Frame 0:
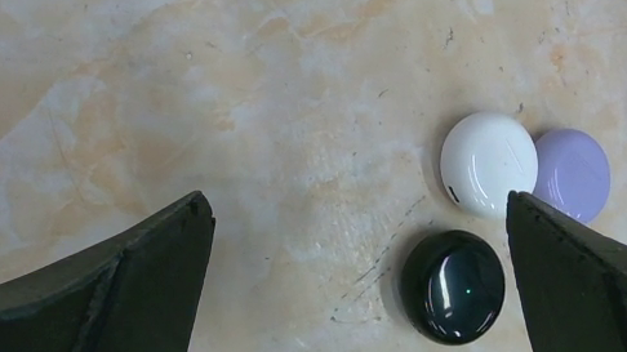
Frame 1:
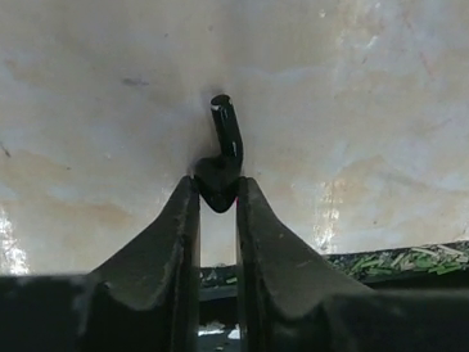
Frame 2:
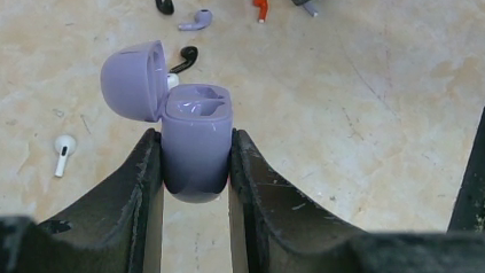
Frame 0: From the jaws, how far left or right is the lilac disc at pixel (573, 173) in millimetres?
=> right 104 mm
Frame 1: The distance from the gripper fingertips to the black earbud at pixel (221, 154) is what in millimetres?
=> 11 mm
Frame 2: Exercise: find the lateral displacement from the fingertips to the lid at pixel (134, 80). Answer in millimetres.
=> left 17 mm
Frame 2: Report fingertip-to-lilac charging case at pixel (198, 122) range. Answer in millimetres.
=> 32 mm
